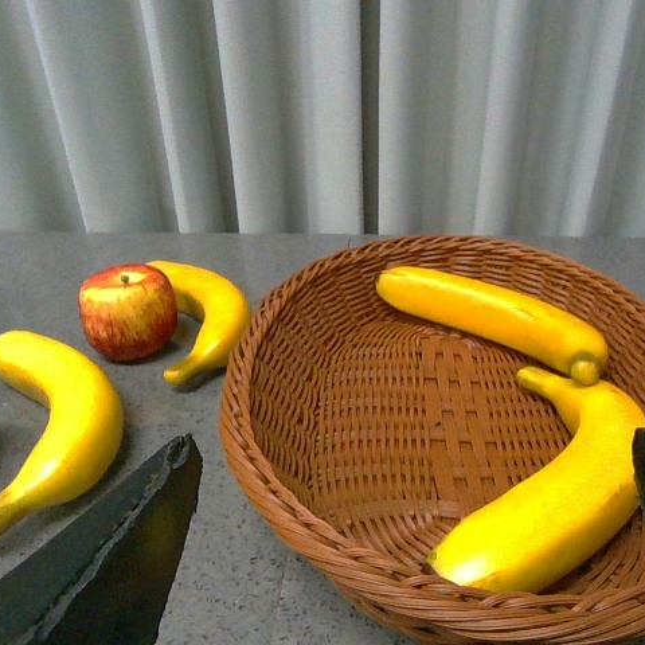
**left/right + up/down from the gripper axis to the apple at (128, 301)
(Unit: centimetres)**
17.1 centimetres to the left, 10.3 centimetres down

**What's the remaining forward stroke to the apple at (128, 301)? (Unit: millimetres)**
approx. 261 millimetres

